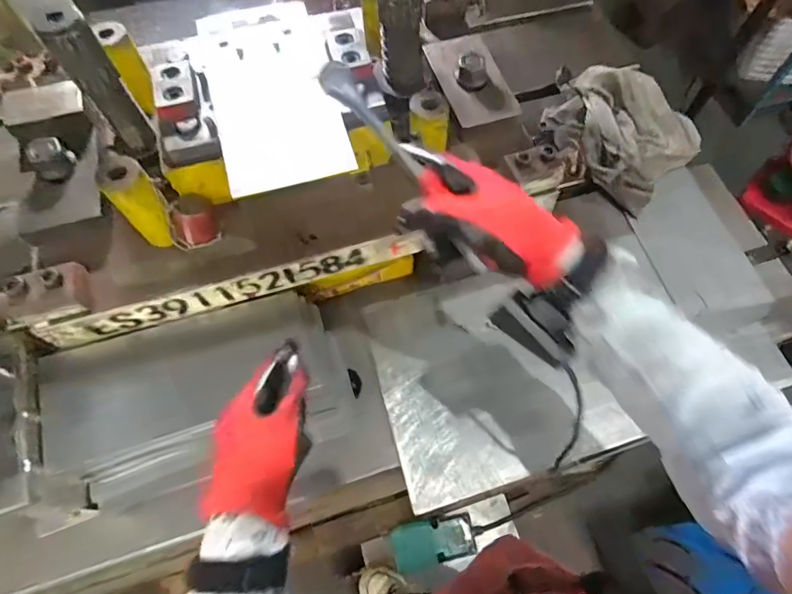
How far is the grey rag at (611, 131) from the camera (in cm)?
75.3
